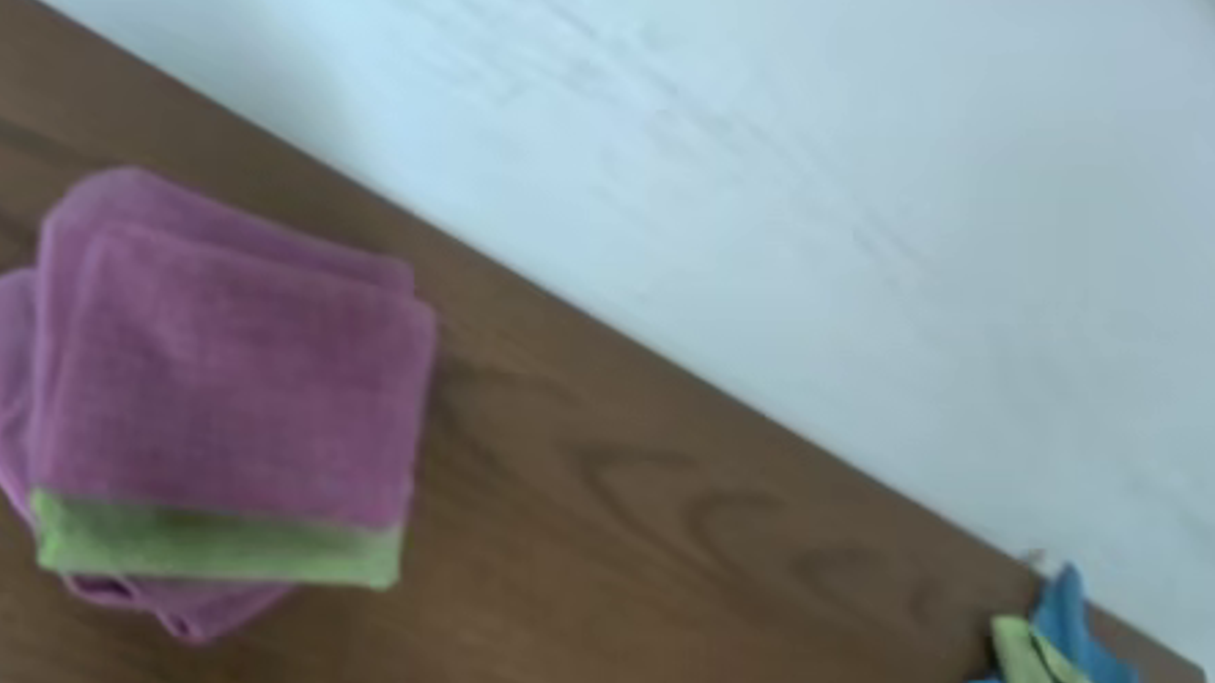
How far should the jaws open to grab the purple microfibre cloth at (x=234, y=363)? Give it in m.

About 0.101 metres, judging by the image.

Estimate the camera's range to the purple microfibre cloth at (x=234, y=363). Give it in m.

It's roughly 0.342 metres from the lens.

